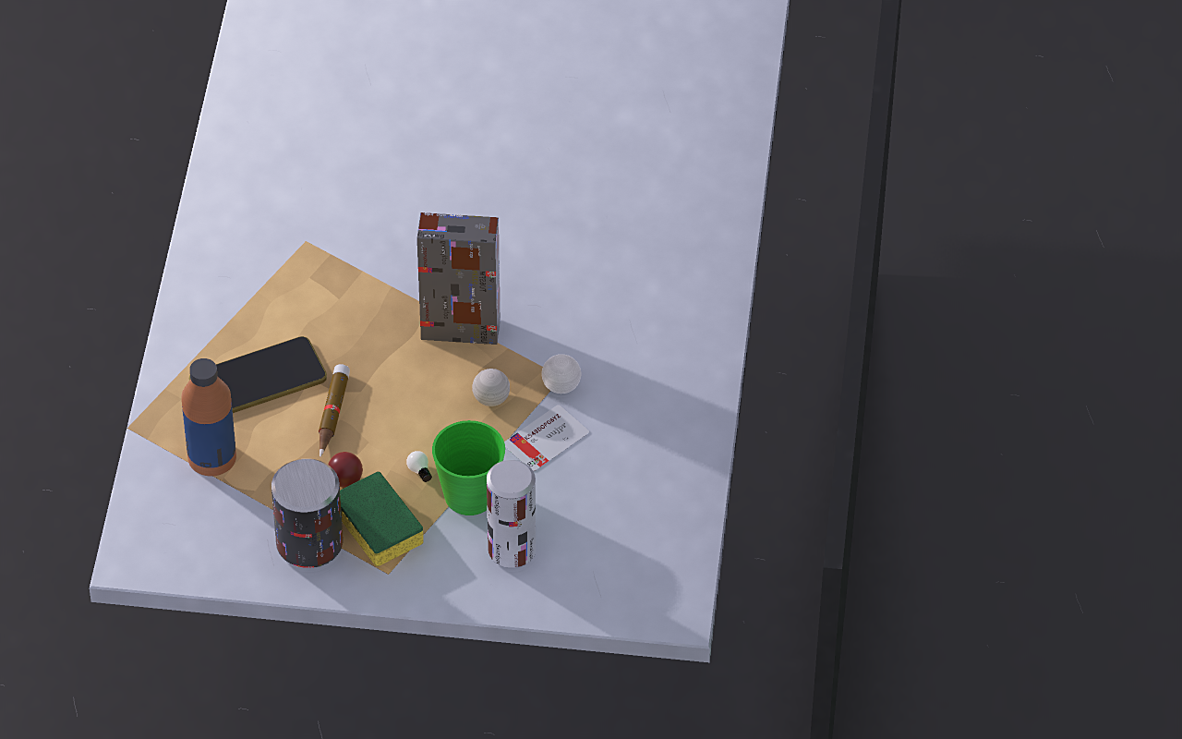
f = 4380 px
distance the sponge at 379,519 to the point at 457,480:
0.10 m.
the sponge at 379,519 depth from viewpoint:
4.84 m.
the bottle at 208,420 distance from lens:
4.84 m.
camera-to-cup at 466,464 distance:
4.90 m.
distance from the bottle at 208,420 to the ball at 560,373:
0.41 m.
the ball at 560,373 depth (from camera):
4.96 m.
